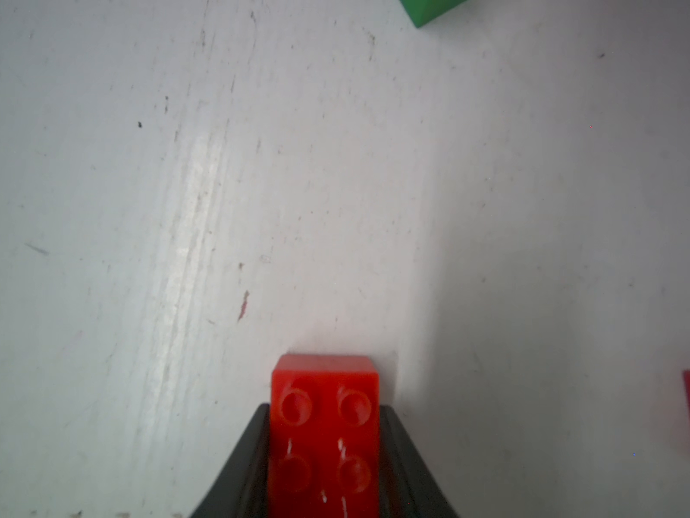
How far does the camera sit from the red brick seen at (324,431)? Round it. About 3 inches from the camera.
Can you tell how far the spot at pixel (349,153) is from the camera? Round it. I'd estimate 4 inches.
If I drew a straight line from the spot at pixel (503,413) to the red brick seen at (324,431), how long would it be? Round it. Roughly 3 inches.
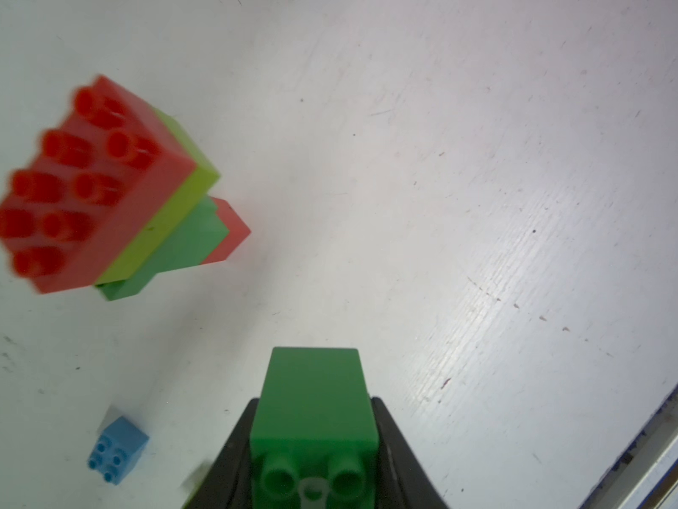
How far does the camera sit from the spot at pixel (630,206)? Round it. About 8 inches from the camera.
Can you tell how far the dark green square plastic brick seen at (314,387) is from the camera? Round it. I'd estimate 3 inches.
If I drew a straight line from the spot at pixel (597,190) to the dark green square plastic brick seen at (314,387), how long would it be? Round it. Roughly 9 inches.
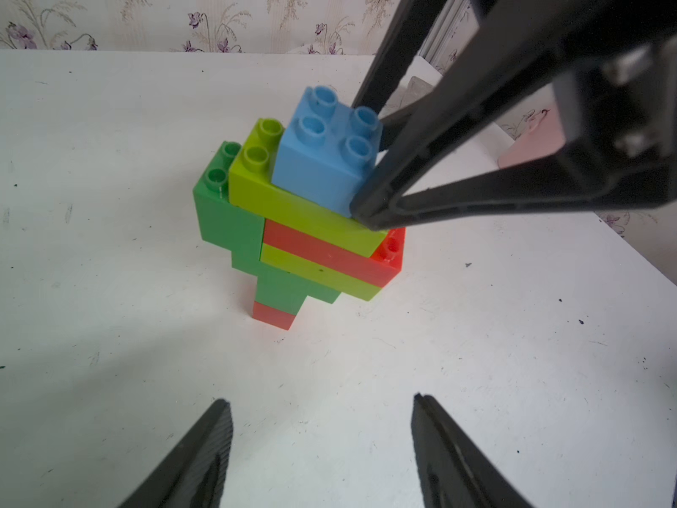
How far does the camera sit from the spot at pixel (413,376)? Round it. About 10 inches from the camera.
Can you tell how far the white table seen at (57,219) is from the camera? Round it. I'd estimate 9 inches.
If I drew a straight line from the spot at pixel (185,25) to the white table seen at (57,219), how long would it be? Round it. Roughly 13 inches.
